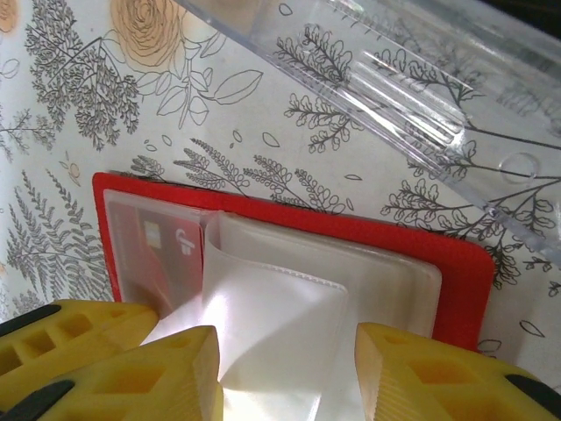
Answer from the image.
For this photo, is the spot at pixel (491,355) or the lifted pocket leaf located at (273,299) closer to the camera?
spot at pixel (491,355)

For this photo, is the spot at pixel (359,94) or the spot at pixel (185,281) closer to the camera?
spot at pixel (359,94)

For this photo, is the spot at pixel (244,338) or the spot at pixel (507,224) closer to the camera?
spot at pixel (507,224)

